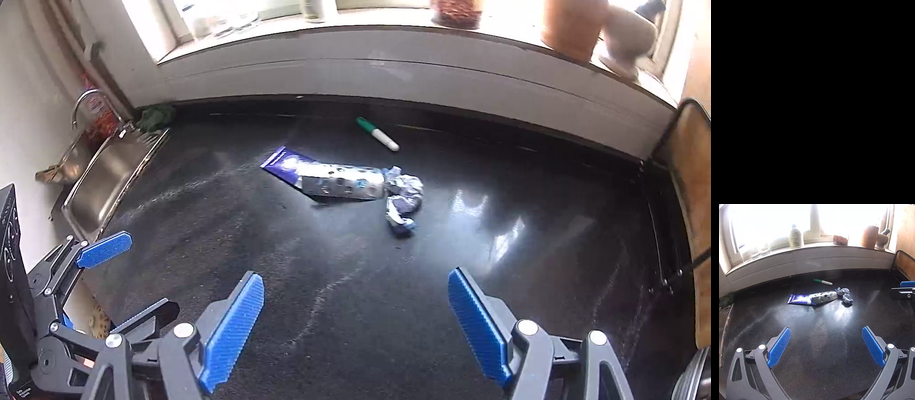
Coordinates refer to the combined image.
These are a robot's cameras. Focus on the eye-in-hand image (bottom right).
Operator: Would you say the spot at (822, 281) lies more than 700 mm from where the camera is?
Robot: nope
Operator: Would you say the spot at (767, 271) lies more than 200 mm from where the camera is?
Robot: yep
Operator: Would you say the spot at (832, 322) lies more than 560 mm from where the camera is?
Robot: nope
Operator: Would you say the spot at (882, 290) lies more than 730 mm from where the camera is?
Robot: nope
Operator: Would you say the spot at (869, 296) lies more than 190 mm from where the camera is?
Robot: yep
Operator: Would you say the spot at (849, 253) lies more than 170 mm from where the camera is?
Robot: yep
